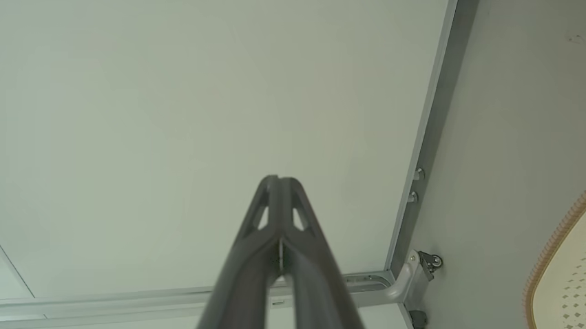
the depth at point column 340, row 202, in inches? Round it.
around 38 in
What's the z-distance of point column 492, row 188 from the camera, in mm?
around 729 mm
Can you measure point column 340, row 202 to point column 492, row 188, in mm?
around 373 mm
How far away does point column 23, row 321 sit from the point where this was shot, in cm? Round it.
around 94 cm
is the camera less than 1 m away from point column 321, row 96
yep
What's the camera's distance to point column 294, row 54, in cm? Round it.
around 72 cm
